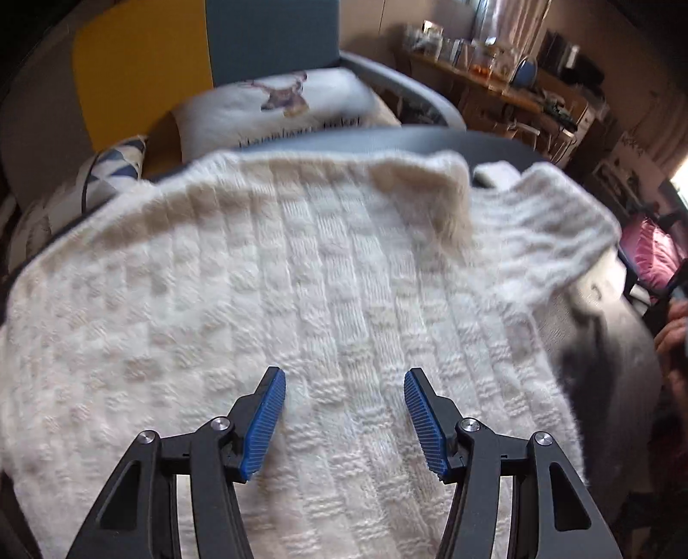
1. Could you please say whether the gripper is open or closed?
It's open.
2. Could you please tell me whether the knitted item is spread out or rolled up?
The knitted item is spread out, with a few wrinkles.
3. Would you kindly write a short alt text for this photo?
A two-fingered gripper with blue pads is held over a cream knitted garment, with cushions and a cluttered table in the background.
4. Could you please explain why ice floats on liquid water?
Ice floats because water expands as it freezes, making ice less dense than liquid water.
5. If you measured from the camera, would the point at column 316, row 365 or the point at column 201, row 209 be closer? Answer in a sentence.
That would be the point at column 316, row 365.
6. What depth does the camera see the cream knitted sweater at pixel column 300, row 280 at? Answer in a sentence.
The camera is 156 millimeters from the cream knitted sweater at pixel column 300, row 280.
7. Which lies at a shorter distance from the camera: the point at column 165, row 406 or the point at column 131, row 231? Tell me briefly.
Going with the point at column 165, row 406.
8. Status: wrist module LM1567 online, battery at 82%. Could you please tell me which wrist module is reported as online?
The wrist module reported as online is LM1567.
